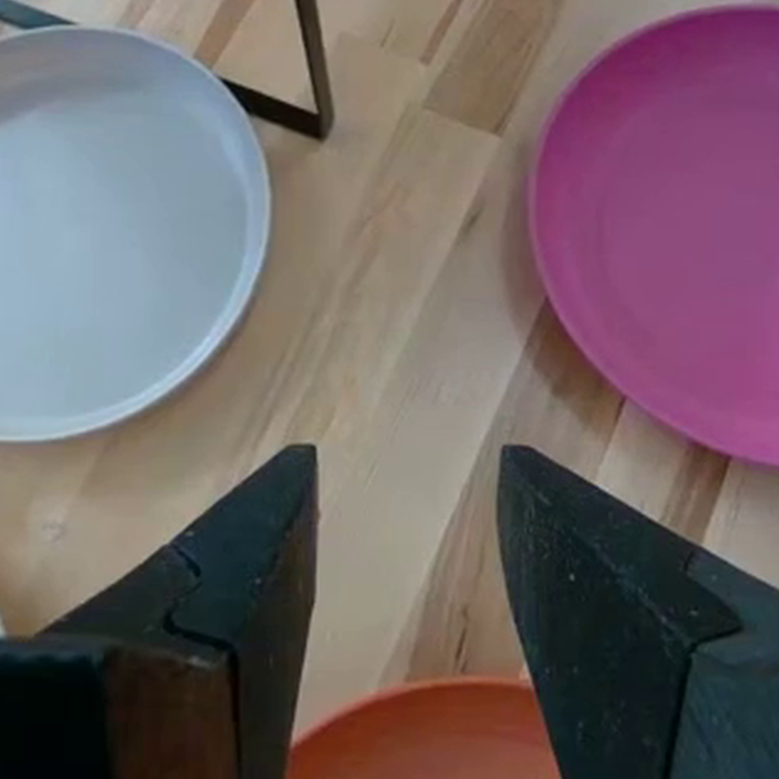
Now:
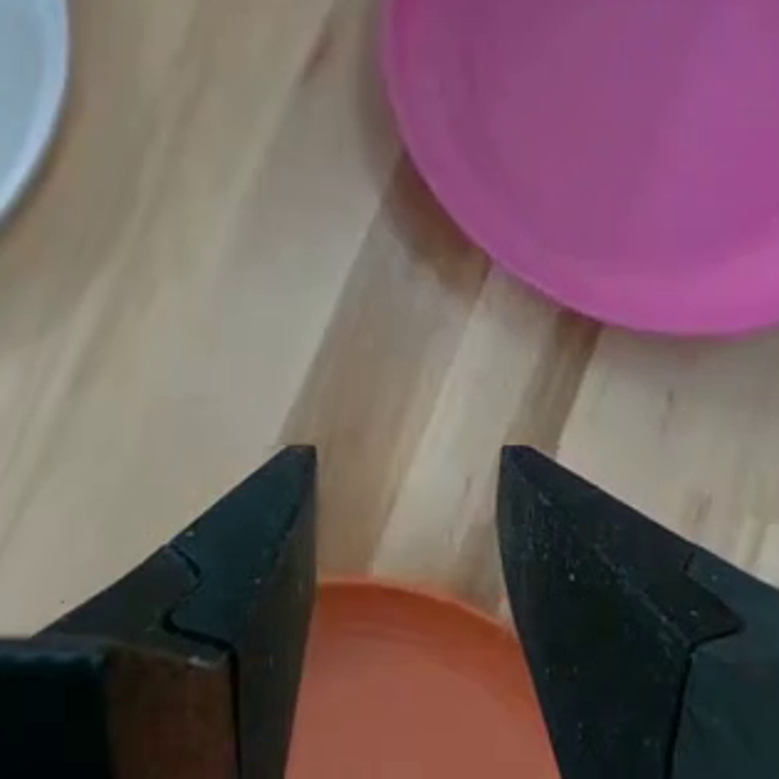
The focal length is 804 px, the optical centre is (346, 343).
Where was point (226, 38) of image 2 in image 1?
[393, 211]
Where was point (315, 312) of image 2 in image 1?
[467, 441]
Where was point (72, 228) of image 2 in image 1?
[264, 365]
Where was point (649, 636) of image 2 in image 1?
on the gripper
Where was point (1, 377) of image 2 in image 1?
[201, 488]
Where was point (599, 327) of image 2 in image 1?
[727, 461]
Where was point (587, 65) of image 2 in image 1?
[706, 230]
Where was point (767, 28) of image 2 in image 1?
out of view
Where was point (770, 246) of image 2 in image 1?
out of view
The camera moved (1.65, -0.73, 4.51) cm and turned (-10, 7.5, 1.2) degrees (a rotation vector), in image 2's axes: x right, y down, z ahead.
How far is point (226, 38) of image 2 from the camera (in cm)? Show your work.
Match in image 1: (393, 211)
Lens distortion: small
Corrected for the turn = (393, 211) rotated by (10, -7.5, -1.2) degrees = (283, 61)
Shift in x = 283 - 226 = 57 px
Pixels from centre = 283 - 346 = -63 px
Depth = (focal length · move right - pixels from centre · move ahead) / shift = (804 · 1.65 - (-63) · 4.51) / 57 = (1326.6 - (-284.13)) / 57 = 1610.73 / 57 = 28.3 cm
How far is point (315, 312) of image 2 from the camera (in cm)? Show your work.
Match in image 1: (467, 441)
Lens distortion: small
Corrected for the turn = (467, 441) rotated by (10, -7.5, -1.2) degrees = (361, 298)
Shift in x = 361 - 315 = 46 px
Pixels from centre = 361 - 346 = 15 px
Depth = (focal length · move right - pixels from centre · move ahead) / shift = (804 · 1.65 - 15 · 4.51) / 46 = (1326.6 - 67.65) / 46 = 1258.95 / 46 = 27.4 cm
